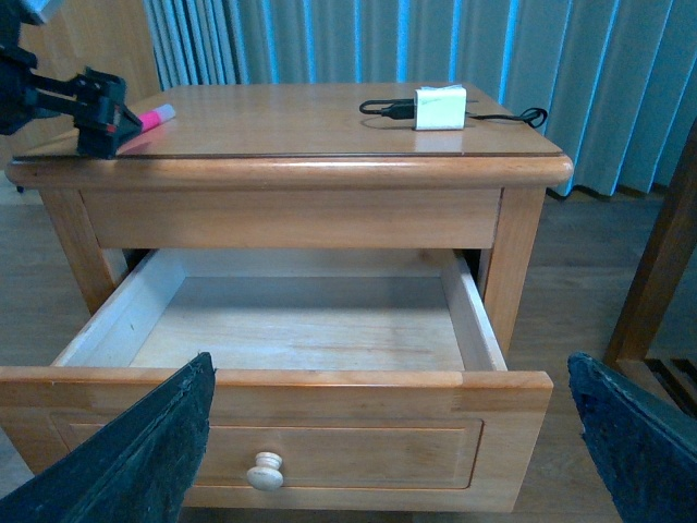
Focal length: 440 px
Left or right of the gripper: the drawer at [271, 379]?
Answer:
The answer is left.
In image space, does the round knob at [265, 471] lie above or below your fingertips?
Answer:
In the image, the round knob at [265, 471] is below the fingertips.
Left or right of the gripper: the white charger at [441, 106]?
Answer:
The answer is right.
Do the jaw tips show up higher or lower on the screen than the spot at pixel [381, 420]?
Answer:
In the photo, the jaw tips appear higher than the spot at pixel [381, 420].
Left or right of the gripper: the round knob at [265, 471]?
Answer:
The answer is left.
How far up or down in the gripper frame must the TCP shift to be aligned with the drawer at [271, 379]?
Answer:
About 126 mm down.
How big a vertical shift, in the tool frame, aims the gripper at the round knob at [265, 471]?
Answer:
Estimate: 191 mm down.
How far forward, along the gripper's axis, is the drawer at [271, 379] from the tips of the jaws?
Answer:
Still 122 mm.
